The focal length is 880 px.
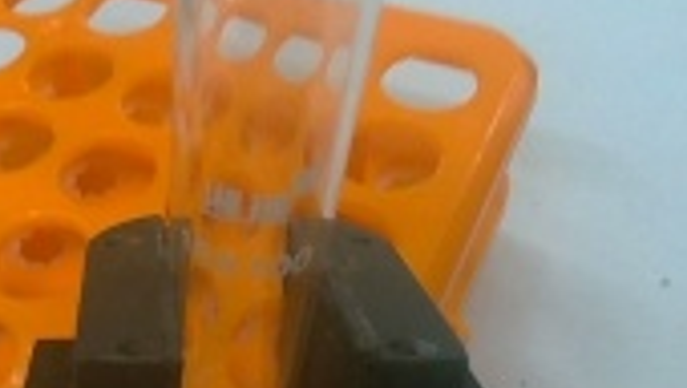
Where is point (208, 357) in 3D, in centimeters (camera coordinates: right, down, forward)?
(-1.4, 1.6, 8.6)

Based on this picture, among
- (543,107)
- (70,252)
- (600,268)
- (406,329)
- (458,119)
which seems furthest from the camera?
(543,107)

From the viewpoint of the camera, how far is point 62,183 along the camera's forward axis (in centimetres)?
15.5

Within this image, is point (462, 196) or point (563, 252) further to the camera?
point (563, 252)

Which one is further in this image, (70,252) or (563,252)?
(563,252)

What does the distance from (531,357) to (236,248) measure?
12.6 centimetres

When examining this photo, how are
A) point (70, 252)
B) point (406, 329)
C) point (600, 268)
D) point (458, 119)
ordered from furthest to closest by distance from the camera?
point (600, 268)
point (458, 119)
point (70, 252)
point (406, 329)

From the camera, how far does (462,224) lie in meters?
0.154

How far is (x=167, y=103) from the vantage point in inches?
6.89

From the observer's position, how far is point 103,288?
0.084m

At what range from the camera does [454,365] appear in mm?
79

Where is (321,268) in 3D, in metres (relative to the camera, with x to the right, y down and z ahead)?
(-0.002, 0.007, 0.087)

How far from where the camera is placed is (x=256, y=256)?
0.080 meters

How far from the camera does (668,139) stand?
9.45 inches

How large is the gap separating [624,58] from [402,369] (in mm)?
203

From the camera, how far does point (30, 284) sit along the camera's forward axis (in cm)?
13.9

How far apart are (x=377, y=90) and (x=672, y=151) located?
96mm

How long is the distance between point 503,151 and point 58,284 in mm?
83

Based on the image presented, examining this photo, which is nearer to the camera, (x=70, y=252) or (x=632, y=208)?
(x=70, y=252)

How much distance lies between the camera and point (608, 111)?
9.72 inches

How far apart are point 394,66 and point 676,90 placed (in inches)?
3.91

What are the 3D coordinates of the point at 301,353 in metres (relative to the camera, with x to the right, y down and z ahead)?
(-0.004, 0.016, 0.090)

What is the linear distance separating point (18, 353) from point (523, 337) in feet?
0.361
